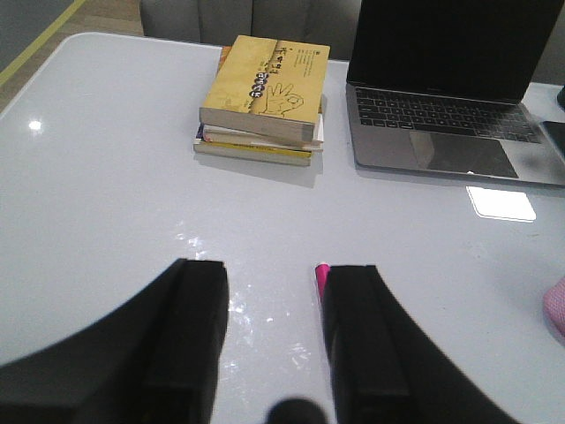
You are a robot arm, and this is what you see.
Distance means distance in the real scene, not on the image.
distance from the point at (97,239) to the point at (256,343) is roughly 20cm
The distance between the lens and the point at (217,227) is 48cm.
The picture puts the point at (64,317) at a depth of 39cm.
